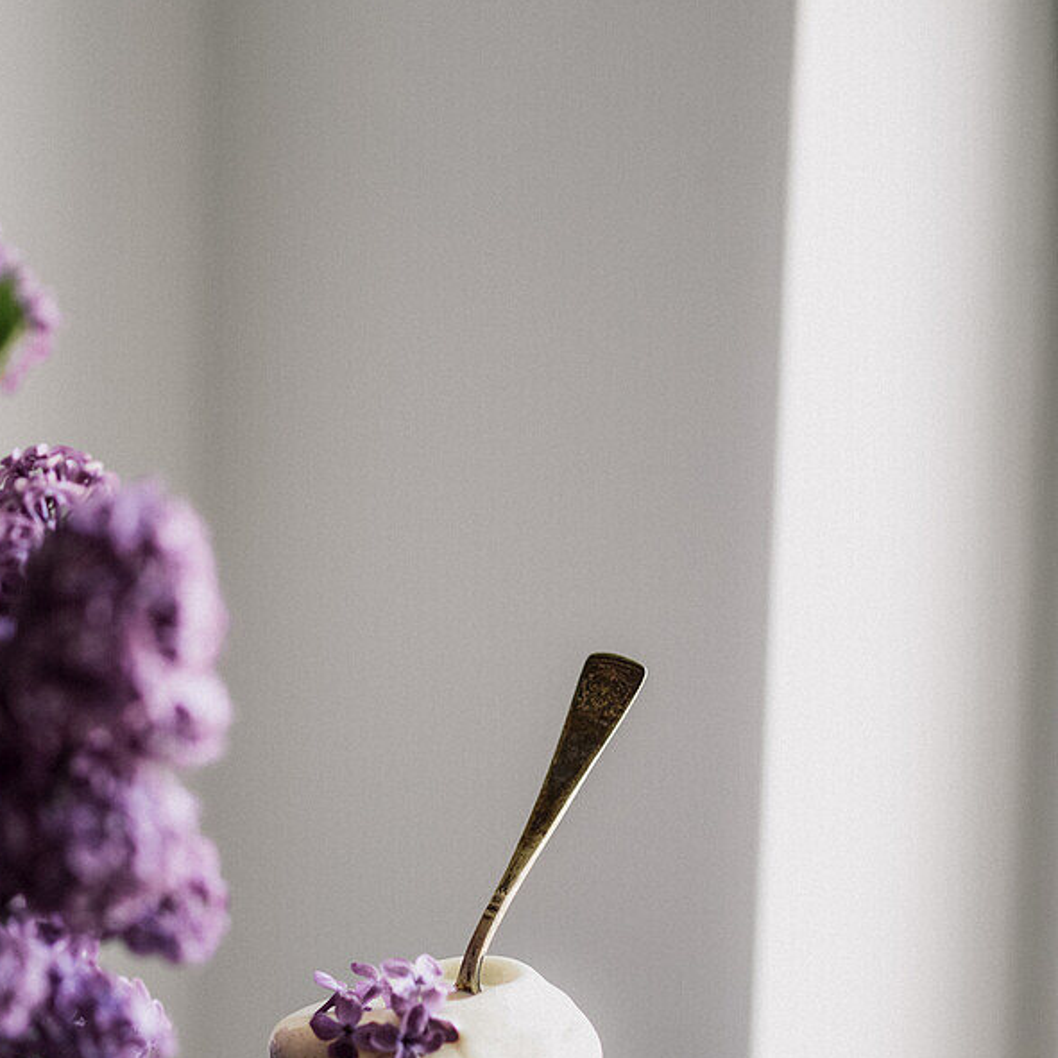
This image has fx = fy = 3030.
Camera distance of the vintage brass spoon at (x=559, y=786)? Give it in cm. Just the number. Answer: 67.0
